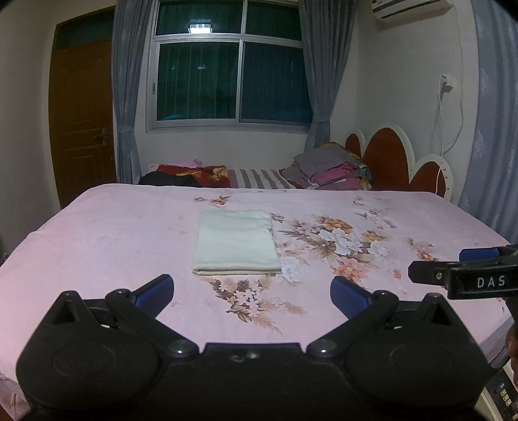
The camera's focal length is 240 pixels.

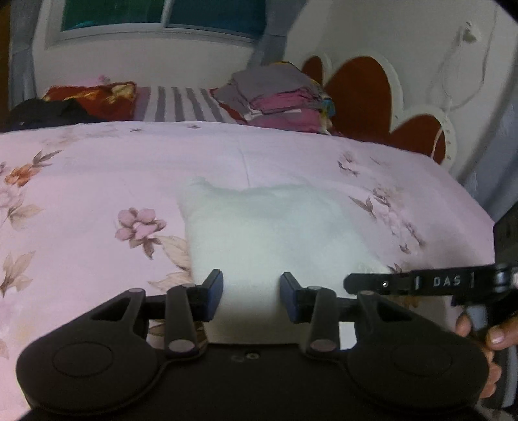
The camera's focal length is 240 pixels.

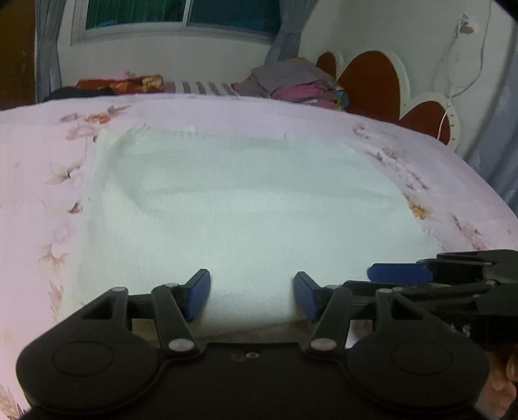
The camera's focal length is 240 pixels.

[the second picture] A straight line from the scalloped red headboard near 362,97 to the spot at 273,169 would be 4.2 ft long.
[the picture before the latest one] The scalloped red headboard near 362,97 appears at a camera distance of 4.1 ft.
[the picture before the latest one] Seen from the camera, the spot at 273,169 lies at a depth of 1.2 ft.
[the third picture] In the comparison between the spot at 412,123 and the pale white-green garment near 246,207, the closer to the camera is the pale white-green garment near 246,207.
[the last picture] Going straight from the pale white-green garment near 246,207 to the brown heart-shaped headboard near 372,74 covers 5.4 ft.
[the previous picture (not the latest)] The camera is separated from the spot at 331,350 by 0.2 ft.
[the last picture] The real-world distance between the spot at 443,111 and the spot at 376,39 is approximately 2.7 ft.
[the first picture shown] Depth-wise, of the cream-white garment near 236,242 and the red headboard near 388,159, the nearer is the cream-white garment.
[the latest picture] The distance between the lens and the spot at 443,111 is 2.9 ft.
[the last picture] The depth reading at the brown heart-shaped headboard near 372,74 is 4.2 ft.
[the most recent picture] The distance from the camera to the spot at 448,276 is 0.5 ft.
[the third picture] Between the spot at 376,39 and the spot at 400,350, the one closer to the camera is the spot at 400,350.
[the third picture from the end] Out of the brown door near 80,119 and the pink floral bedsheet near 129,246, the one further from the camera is the brown door.
